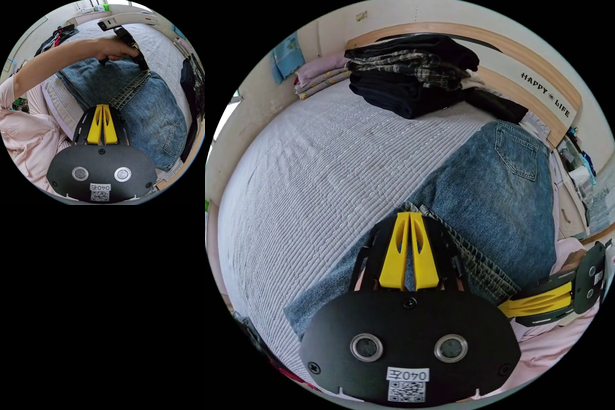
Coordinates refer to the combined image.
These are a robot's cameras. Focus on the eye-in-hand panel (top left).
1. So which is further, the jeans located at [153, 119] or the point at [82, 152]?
The jeans located at [153, 119].
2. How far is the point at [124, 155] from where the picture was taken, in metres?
0.040 metres.
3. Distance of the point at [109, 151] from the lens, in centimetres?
4.4 centimetres.
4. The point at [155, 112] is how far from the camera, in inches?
5.8 inches.
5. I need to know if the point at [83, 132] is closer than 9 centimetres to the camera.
Yep.
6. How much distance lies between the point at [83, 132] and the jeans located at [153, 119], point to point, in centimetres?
20.5 centimetres.
